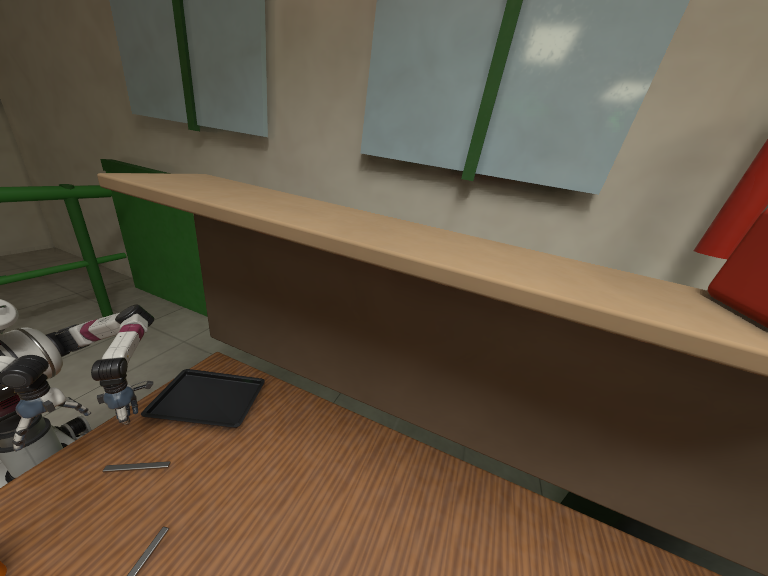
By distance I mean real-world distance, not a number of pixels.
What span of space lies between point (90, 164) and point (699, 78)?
18.495 ft

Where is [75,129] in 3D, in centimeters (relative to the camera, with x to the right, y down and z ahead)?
(-365.8, -187.9, 326.8)

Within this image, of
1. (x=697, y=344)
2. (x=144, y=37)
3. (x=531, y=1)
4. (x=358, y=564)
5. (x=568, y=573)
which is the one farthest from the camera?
(x=144, y=37)

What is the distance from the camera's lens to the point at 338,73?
2.048 m

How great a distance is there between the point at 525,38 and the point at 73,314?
4.828 metres

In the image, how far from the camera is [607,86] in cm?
149.1

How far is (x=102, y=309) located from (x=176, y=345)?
1.030m

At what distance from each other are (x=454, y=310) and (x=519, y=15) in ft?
5.623

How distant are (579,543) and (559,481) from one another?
0.685 feet

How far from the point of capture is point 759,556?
3.216 feet

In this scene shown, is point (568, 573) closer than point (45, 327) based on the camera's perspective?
Yes

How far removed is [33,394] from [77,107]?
13.490ft

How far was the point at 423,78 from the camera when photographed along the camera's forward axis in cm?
177.2

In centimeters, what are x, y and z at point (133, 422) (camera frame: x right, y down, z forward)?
(-113.0, 60.7, 124.4)

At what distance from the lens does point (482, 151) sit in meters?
1.800

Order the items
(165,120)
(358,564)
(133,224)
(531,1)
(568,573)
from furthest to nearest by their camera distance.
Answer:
(133,224) > (165,120) > (531,1) > (568,573) > (358,564)

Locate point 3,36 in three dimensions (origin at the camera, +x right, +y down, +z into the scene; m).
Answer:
(-4.335, -2.865, 3.140)

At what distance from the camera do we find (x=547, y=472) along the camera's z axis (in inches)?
46.01

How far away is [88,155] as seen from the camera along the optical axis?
131.92 inches

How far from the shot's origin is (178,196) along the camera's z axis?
0.859 meters

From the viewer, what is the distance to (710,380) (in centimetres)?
84.3

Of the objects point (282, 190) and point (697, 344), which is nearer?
point (697, 344)

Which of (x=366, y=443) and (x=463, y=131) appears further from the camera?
(x=463, y=131)
